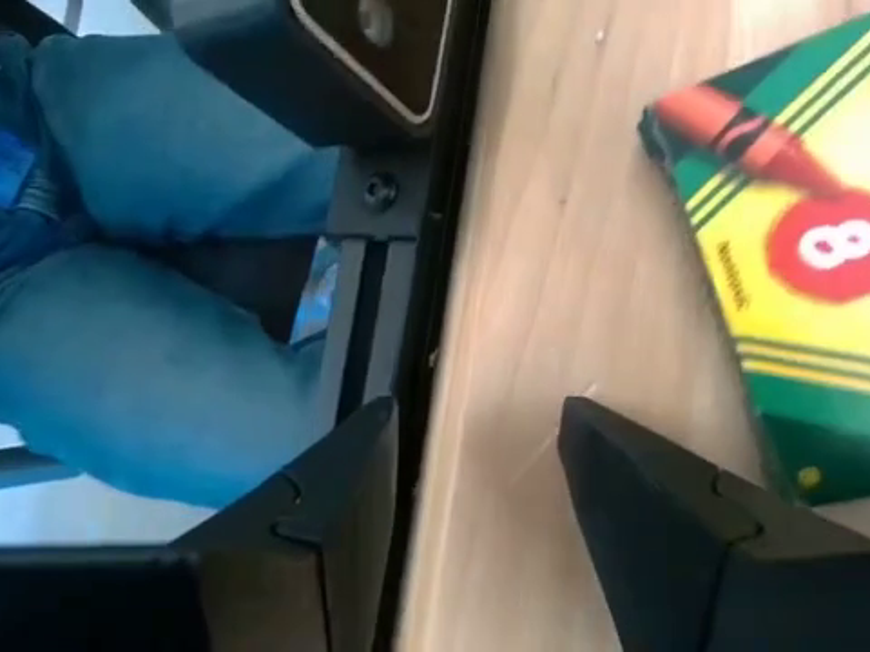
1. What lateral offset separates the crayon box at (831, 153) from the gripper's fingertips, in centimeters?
About 4.9 cm to the right.
